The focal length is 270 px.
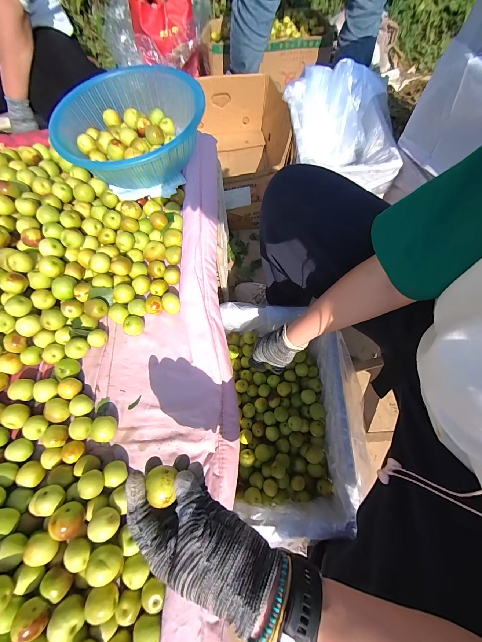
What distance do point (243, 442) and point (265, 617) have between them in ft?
1.357

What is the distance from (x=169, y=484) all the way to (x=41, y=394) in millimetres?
282

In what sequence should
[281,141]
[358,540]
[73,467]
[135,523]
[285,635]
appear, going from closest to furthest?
[285,635]
[135,523]
[358,540]
[73,467]
[281,141]

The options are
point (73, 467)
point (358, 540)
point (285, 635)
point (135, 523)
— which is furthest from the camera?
point (73, 467)

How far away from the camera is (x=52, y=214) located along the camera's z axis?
464 millimetres

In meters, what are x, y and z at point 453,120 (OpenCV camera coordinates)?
(0.488, -0.463, 0.620)

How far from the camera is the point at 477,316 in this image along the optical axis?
0.646ft

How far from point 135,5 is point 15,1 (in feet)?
2.677

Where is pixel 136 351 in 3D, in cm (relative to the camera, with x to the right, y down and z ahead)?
(-17.5, 5.1, 45.1)

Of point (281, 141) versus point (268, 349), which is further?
point (281, 141)

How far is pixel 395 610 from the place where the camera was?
214mm

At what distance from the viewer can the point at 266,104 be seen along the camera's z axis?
104.4 centimetres

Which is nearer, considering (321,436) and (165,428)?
(165,428)

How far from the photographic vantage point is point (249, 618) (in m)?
0.184

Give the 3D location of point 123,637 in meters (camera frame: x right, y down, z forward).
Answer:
(-0.136, 0.365, 0.310)

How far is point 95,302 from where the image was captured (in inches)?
17.14

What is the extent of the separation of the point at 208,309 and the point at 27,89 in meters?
0.871

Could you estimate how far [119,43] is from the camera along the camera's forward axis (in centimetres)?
130.4

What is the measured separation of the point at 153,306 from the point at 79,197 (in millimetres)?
265

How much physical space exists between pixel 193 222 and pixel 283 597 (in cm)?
49.8

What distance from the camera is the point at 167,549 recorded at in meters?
0.223

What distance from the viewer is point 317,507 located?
490 mm

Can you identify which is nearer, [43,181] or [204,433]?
[204,433]
